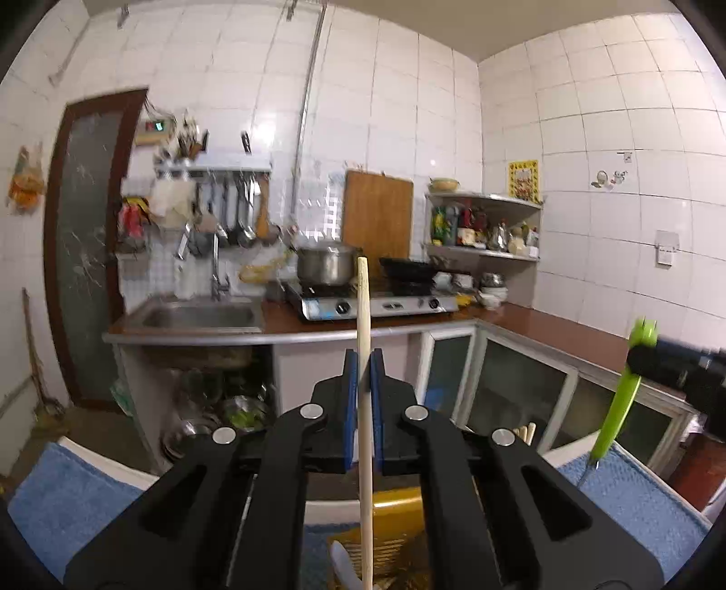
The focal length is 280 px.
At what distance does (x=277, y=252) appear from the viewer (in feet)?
4.422

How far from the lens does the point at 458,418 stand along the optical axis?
1.308 meters

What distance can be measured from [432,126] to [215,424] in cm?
210.7

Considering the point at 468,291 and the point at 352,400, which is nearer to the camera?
the point at 352,400

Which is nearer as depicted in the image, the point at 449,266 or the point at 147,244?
the point at 147,244

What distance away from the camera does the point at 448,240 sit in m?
1.624

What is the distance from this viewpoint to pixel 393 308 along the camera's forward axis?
1.104 m

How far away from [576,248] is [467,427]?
44.97 inches

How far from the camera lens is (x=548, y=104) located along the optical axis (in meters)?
1.208

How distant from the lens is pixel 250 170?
1170 mm

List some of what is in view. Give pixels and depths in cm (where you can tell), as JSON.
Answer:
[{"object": "yellow holder", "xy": [399, 508], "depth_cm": 14.5}, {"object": "pale wooden chopstick", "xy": [364, 408]}]

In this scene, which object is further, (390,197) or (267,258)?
(390,197)

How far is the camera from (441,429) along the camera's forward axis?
7.1 centimetres

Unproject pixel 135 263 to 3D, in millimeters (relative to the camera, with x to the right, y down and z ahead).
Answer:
(-1145, -132, 1068)

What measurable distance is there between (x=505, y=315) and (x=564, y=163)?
99.9 cm

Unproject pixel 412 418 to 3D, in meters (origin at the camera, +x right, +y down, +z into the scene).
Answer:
(0.015, 0.038, 0.076)

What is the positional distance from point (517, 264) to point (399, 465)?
1.834 m

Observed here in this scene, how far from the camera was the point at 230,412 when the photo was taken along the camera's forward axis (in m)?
1.009
